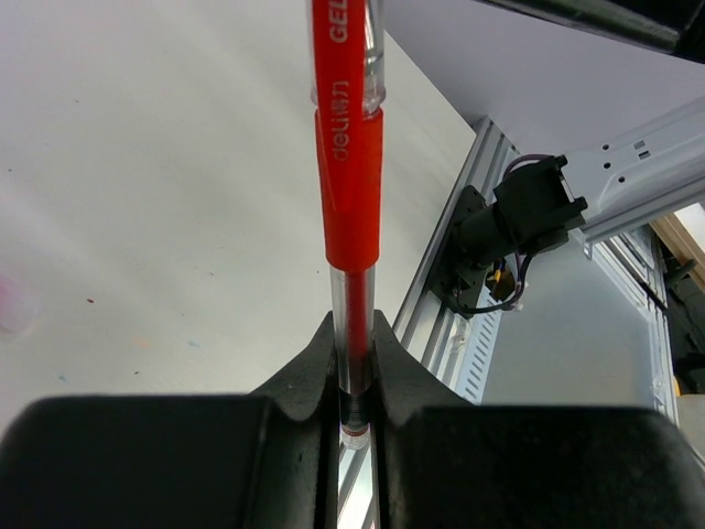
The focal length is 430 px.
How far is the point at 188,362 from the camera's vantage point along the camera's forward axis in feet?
0.964

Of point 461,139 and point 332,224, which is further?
point 461,139

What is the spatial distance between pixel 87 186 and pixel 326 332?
0.260 metres

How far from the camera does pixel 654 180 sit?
385 millimetres

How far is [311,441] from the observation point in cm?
6.1

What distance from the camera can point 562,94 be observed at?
66.8 centimetres

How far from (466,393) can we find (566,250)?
15.88 inches

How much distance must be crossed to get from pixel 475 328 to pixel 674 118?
10.80 inches

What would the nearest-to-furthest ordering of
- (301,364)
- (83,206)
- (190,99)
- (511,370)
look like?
(301,364), (83,206), (190,99), (511,370)

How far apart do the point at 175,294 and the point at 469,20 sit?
596 millimetres

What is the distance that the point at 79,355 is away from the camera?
0.842 feet

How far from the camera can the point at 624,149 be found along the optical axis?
391mm

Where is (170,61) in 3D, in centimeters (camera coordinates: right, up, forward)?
(-16.6, 18.1, 37.7)

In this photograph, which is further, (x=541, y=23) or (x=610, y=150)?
(x=541, y=23)

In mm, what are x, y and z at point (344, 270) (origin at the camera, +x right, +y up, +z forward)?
(-3, -1, 84)

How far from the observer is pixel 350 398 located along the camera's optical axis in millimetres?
112

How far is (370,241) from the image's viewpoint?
80mm
